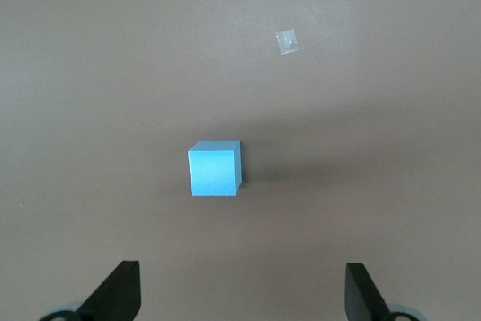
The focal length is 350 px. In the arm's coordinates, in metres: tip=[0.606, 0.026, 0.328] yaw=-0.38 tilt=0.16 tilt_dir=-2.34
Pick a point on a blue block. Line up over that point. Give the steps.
Blue block: at (216, 169)
Where the gripper would land: (273, 126)
Gap right in the picture: about -0.072 m
Gap up in the picture: about -0.044 m
Picture right, in the arm's axes = (cos(yaw), sin(yaw)) = (cos(-0.38), sin(-0.38)) = (0.929, -0.371)
Picture up, in the arm's axes = (-sin(yaw), cos(yaw)) = (0.371, 0.929)
Move = gap right * picture right + gap up * picture up = -0.072 * (0.929, -0.371) + (-0.044) * (0.371, 0.929) = (-0.083, -0.014) m
Goal = tip + move = (0.606, 0.026) + (-0.083, -0.014) = (0.523, 0.012) m
Distance to move = sqrt((-0.083)^2 + (-0.014)^2) = 0.084 m
Already lined up (within 0.02 m)? 0.084 >= 0.02, so no
